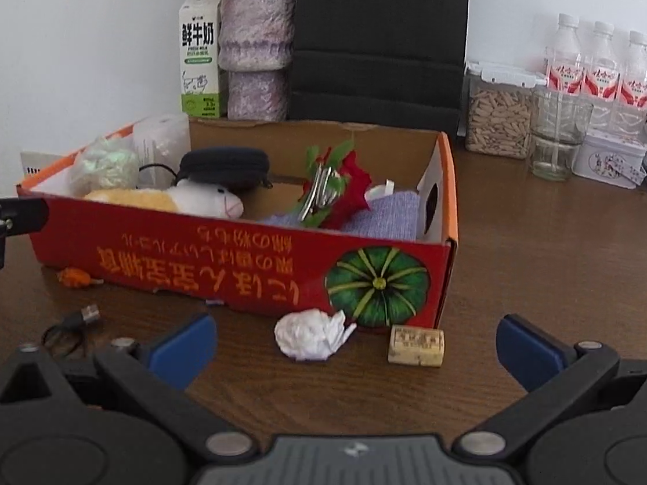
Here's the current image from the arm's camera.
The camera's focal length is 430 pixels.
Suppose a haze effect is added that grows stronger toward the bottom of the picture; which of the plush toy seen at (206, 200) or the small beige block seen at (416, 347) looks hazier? the small beige block
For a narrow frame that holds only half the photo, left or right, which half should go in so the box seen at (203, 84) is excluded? right
